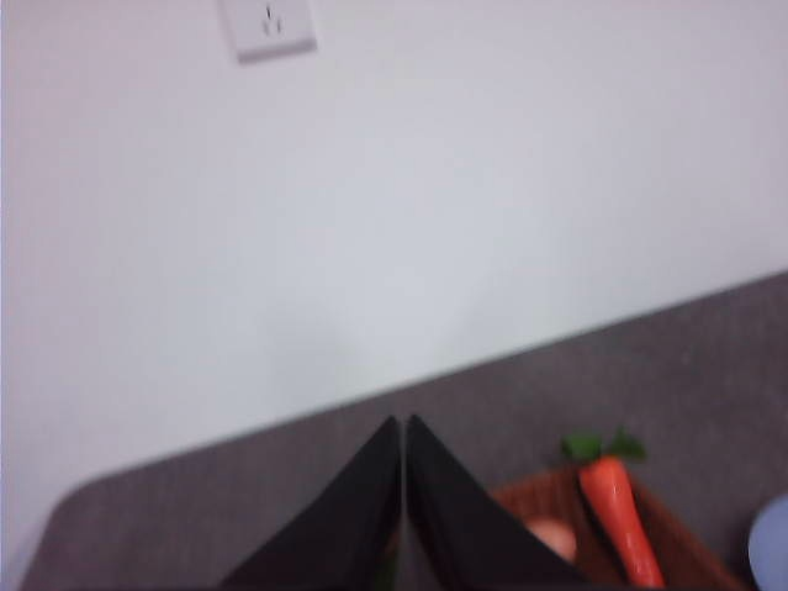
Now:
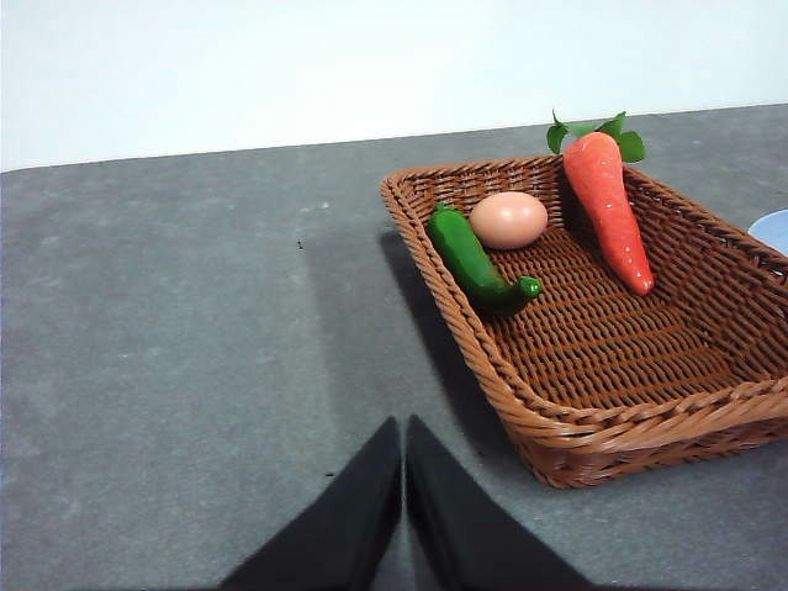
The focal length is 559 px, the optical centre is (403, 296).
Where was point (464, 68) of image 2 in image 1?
[467, 316]
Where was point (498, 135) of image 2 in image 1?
[507, 367]
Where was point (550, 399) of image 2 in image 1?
out of view
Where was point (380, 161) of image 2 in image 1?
hidden
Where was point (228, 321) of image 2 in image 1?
out of view
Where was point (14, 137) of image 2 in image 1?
[87, 456]
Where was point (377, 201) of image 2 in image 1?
hidden
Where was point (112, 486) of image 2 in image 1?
out of view
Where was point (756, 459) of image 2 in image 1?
out of view
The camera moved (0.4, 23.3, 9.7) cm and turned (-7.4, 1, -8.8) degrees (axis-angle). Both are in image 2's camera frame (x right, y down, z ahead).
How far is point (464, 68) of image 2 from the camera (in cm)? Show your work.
Same point in image 1: (467, 316)
Lens distortion: small
Corrected for the turn = (467, 316) rotated by (7.4, -1, 8.8) degrees = (459, 253)
Parallax in y = 253 - 68 = 185 px
Pixels from centre = 253 - 296 = -43 px
Depth = (focal length * move down - pixels from centre * move ahead) / parallax = (559 * 23.3 - (-43) * 9.7) / 185 = (13024.7 - (-417.1)) / 185 = 13441.8 / 185 = 72.7 cm
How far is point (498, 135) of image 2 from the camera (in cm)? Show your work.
Same point in image 1: (507, 367)
Lens distortion: small
Corrected for the turn = (507, 367) rotated by (7.4, -1, 8.8) degrees = (490, 309)
Parallax in y = 309 - 135 = 174 px
Pixels from centre = 309 - 296 = 13 px
Depth = (focal length * move down - pixels from centre * move ahead) / parallax = (559 * 23.3 - 13 * 9.7) / 174 = (13024.7 - 126.1) / 174 = 12898.6 / 174 = 74.1 cm
